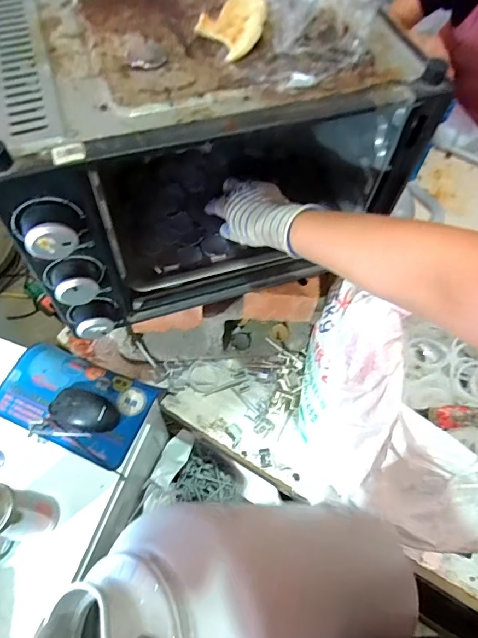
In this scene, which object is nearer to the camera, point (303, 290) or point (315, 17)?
point (315, 17)

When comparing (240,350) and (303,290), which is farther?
(240,350)

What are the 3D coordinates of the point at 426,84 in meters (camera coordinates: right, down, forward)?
(0.184, -0.230, 0.425)

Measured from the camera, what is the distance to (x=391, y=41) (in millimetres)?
455

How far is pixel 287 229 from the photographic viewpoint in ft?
1.54

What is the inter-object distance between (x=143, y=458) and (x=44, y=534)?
0.30m

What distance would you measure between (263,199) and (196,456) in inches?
29.81

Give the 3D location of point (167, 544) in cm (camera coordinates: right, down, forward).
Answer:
(-4.8, 15.0, 27.6)

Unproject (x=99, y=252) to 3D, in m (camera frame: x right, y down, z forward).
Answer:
(-0.147, -0.069, 0.435)

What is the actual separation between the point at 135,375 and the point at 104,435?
0.561ft

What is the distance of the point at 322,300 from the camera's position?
735 mm

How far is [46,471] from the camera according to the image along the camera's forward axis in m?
0.68

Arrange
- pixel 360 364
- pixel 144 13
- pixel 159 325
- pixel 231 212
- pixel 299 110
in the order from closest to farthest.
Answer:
1. pixel 299 110
2. pixel 144 13
3. pixel 231 212
4. pixel 360 364
5. pixel 159 325

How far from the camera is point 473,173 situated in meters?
1.23

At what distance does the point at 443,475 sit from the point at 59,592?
0.59 m

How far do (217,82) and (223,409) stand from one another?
587mm

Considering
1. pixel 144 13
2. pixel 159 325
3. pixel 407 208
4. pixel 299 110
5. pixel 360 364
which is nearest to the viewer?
pixel 299 110

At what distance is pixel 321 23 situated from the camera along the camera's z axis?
0.45 metres

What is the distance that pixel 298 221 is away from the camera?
1.536 ft

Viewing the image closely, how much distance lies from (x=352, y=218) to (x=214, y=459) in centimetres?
80.0

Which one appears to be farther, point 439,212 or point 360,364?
point 439,212

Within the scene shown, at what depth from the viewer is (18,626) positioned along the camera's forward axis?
1.939 ft

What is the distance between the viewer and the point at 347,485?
0.62 m
